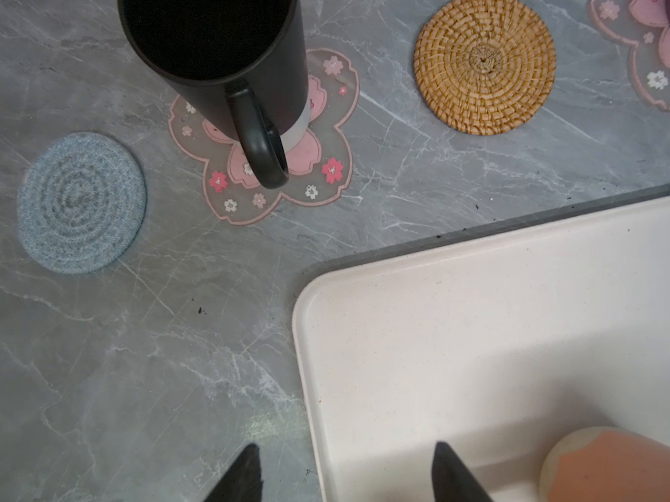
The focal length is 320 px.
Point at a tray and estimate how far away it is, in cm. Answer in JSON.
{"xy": [635, 317], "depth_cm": 23.0}
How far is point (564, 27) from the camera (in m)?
0.25
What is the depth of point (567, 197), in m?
0.24
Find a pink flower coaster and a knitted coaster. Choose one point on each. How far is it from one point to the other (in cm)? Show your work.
Pink flower coaster: pixel (239, 200), depth ≈ 25.3 cm
Knitted coaster: pixel (80, 203), depth ≈ 25.5 cm
Difference across the image ≈ 12.7 cm
Depth difference = 25.5 − 25.3 = 0.2 cm
Total distance = √(difference across the image² + depth difference²) = √(12.7² + 0.2²) = 12.7 cm
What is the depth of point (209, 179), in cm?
25.5
